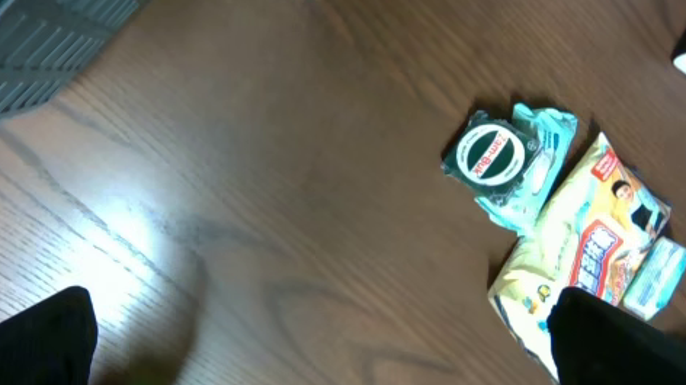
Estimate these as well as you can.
the teal packet at x=545, y=124 fingertip range = 388 millimeters.
